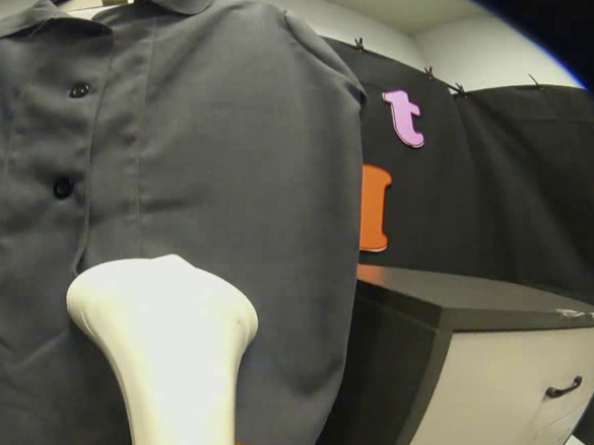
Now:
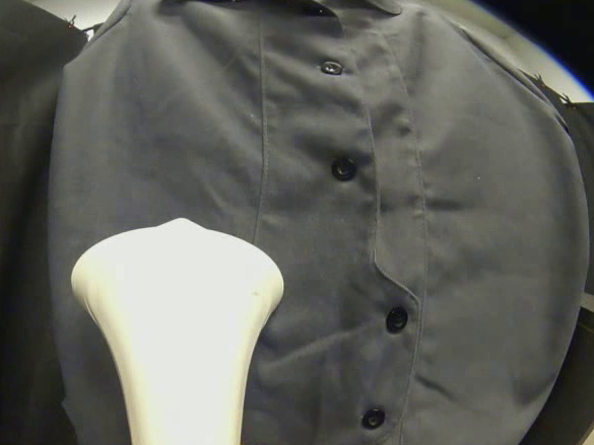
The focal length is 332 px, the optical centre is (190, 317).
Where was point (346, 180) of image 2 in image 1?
[64, 198]
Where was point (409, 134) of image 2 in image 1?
[134, 142]
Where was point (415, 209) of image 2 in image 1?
[129, 214]
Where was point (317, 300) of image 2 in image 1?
[40, 309]
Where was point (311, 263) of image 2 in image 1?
[33, 276]
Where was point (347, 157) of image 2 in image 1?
[66, 176]
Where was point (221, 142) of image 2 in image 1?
out of view
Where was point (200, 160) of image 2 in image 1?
out of view
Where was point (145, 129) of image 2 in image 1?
out of view
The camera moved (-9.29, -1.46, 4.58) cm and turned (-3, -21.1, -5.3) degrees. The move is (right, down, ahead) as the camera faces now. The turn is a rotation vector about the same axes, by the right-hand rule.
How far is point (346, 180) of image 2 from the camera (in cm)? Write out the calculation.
Same point in image 1: (64, 198)
Lens distortion: too large to triangulate
Depth ≈ 16.8 cm
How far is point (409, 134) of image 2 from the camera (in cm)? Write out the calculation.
Same point in image 1: (134, 142)
Lens distortion: too large to triangulate
Depth ≈ 14.5 cm
